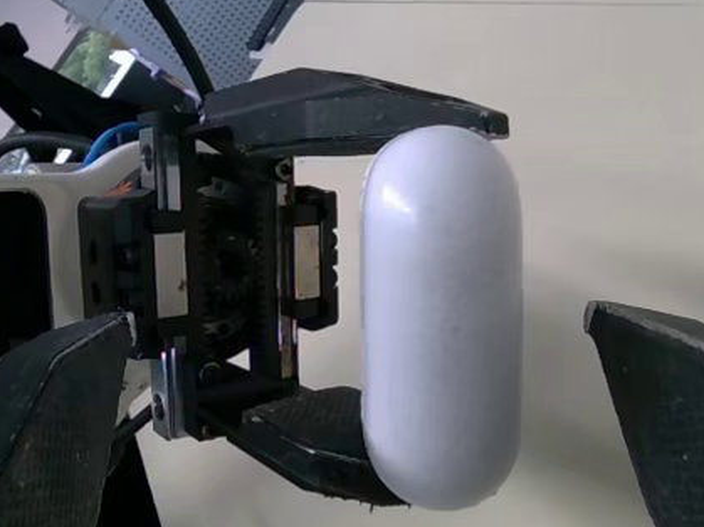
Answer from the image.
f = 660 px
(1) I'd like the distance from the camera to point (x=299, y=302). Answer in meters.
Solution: about 0.173 m
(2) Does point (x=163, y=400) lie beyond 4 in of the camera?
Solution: yes
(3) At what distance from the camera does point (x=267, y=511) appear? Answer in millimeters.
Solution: about 339 mm
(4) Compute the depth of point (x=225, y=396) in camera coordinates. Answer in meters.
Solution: about 0.159 m
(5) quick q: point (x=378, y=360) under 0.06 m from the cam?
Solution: no
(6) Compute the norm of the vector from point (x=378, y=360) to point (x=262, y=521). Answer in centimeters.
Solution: about 27.9 cm
